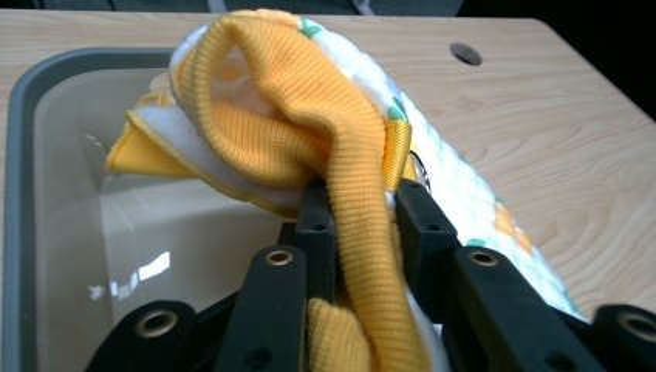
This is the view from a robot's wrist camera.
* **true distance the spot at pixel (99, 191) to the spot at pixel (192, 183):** 0.06 meters
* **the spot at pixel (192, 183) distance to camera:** 0.24 meters
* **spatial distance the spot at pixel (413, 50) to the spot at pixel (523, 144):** 0.18 meters
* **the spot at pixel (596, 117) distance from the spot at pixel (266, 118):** 0.53 meters
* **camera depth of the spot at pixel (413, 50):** 0.43 meters
